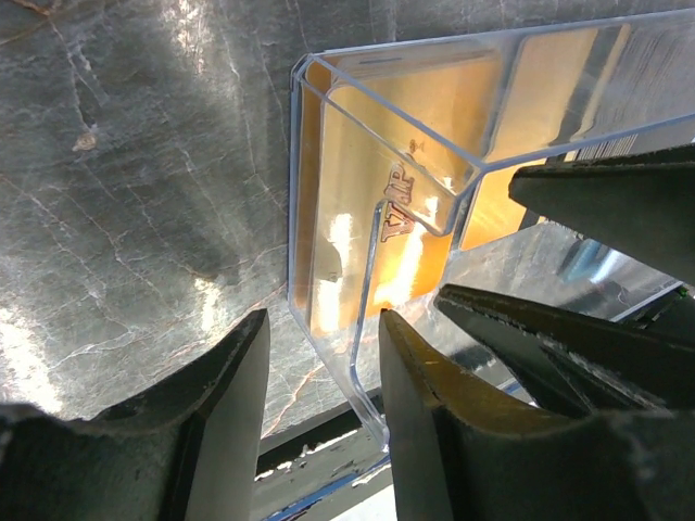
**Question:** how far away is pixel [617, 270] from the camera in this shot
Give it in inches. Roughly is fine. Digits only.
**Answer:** 13

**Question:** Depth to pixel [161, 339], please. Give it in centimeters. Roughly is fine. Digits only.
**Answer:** 15

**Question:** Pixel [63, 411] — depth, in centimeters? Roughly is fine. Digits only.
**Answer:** 14

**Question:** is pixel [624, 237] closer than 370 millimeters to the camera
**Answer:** yes

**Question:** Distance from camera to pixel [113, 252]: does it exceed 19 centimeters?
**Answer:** no

